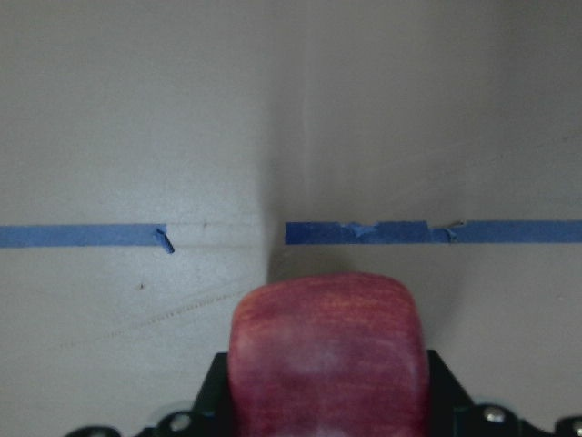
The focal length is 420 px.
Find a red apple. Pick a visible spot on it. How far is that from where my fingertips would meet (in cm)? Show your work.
Where the fingertips would meet: pixel (324, 373), depth ≈ 16.0 cm
Red apple: pixel (328, 354), depth ≈ 12.3 cm
Ahead = object depth − fingertip depth = 12.3 − 16.0 = -3.7 cm
Right of the fingertips ≈ -0.1 cm
Down from the fingertips ≈ -2.0 cm
Total distance = √(ahead² + right² + down²) = √((-3.7)² + (-0.1)² + (-2.0)²) = 4.2 cm
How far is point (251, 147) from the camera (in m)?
0.168
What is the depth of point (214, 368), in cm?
13.9
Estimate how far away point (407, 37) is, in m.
0.154
